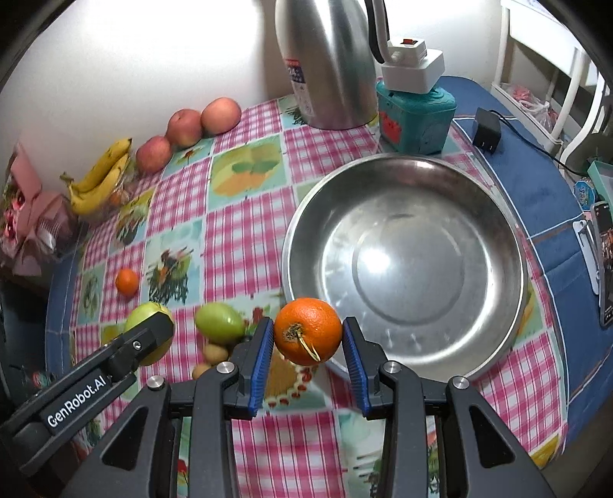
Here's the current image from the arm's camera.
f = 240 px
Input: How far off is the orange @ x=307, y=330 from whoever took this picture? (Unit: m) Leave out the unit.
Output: 0.108
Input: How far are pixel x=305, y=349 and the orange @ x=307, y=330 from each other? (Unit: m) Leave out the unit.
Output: 0.009
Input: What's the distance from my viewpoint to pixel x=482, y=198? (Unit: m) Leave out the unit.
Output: 0.186
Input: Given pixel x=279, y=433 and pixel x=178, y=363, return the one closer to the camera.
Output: pixel x=279, y=433
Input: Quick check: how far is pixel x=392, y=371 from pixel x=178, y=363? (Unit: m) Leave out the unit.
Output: 0.247
